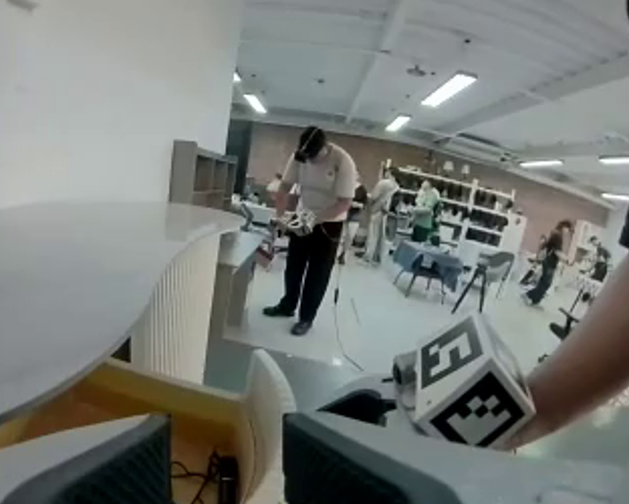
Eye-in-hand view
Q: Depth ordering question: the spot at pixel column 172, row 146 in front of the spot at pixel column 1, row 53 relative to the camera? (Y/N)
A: N.
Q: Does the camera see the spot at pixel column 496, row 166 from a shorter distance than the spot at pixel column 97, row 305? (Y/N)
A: N.
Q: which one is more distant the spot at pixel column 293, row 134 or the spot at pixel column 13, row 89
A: the spot at pixel column 293, row 134
